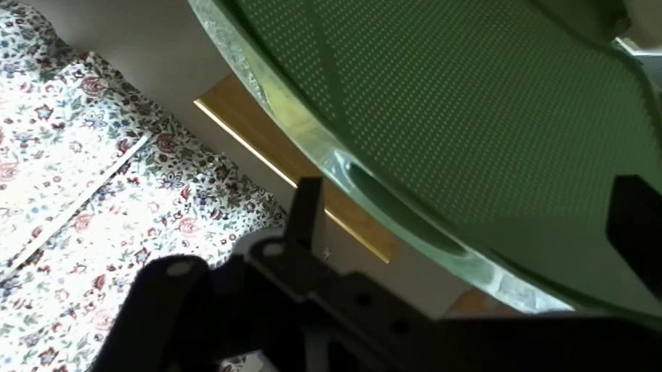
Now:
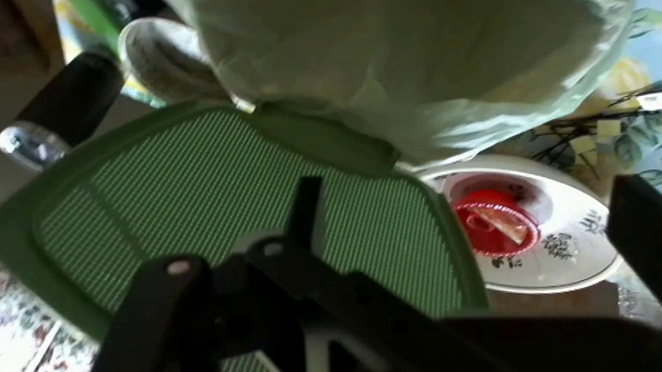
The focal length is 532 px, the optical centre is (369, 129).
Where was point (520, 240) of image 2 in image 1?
hidden
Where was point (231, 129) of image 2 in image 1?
out of view
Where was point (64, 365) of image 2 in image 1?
[136, 181]
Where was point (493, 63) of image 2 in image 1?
out of view
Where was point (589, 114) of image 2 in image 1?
out of view
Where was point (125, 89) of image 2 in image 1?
out of view
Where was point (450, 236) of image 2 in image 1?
out of view
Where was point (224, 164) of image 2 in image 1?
out of view
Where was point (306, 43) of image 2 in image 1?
out of view
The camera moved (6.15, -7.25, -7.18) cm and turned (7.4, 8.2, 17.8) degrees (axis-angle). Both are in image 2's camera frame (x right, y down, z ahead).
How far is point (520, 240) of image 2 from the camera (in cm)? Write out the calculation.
Match in image 1: hidden, so can't triangulate
Depth ≈ 79.5 cm
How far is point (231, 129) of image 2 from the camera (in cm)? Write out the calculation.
Match in image 1: out of view, so can't triangulate
Depth ≈ 38.5 cm
